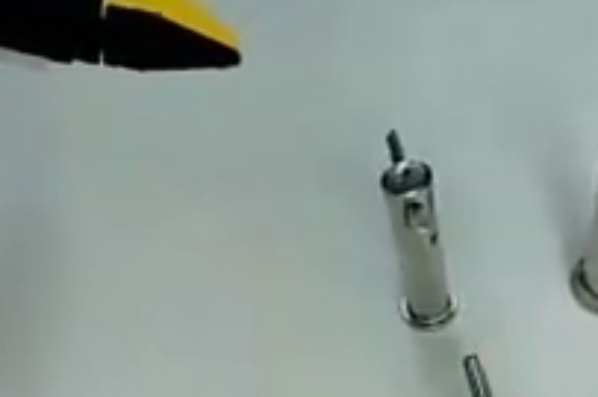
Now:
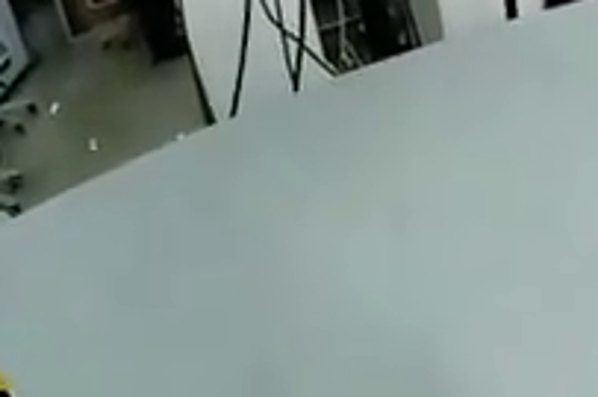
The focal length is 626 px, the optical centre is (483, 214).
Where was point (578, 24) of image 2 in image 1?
out of view
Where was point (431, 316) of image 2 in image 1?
[569, 88]
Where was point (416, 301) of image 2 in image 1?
[557, 75]
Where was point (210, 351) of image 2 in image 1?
[369, 84]
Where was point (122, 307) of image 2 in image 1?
[279, 42]
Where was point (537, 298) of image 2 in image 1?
out of view
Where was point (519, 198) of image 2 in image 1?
out of view
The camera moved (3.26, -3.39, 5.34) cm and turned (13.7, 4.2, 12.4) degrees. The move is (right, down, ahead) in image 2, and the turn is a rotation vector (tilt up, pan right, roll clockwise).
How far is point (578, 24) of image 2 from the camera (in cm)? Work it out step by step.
Match in image 1: out of view, so can't triangulate
Estimated depth ≈ 47.8 cm
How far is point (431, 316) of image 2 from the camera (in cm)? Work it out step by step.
Match in image 1: (569, 88)
Lens distortion: small
Without the rotation = (569, 88) rotated by (-13.7, -4.2, -12.4) degrees = (509, 228)
Shift in y = 228 − 316 = -88 px
Pixels from centre = 228 − 214 = 14 px
Depth = (focal length × move down − pixels from centre × move ahead) / shift = (626 × (-3.39) − 14 × 5.34) / (-88) = (-2122.14 − 74.76) / (-88) = -2196.9 / (-88) = 25.0 cm
